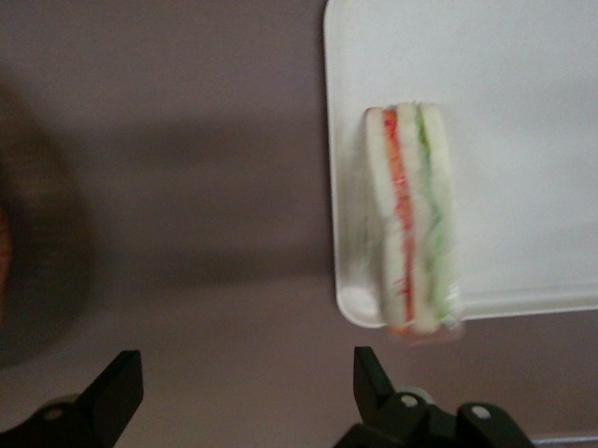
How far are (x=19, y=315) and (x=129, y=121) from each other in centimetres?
20.4

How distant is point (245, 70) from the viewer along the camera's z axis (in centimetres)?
24.9

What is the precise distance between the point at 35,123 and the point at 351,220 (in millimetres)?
243

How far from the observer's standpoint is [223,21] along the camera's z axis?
238mm

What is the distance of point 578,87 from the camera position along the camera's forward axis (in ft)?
0.858

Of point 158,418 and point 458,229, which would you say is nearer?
point 458,229

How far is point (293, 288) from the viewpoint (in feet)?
1.029

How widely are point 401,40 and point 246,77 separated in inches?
4.29

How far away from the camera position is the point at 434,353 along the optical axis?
13.53 inches

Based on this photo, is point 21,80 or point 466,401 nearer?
point 21,80

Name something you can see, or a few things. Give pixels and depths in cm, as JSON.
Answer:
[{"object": "tray", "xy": [523, 140], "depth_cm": 27.4}]

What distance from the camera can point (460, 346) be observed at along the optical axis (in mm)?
342

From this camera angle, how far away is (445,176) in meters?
0.231

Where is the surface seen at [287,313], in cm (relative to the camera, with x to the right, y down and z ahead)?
(-1.3, 7.5, 32.3)

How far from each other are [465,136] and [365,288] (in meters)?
0.144

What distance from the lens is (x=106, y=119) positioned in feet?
0.848

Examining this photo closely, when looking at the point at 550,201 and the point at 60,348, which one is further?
the point at 60,348

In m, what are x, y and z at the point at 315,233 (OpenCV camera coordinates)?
(0.011, 0.004, 0.296)
